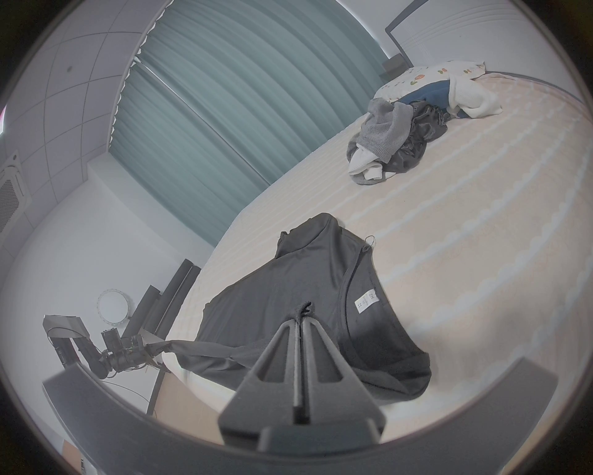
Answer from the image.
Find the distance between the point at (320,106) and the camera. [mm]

1155

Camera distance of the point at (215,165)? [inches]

63.5

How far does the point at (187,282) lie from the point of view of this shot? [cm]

201.4

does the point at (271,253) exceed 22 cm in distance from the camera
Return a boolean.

true

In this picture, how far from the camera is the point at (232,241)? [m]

0.951

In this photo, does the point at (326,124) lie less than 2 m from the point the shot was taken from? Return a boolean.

true

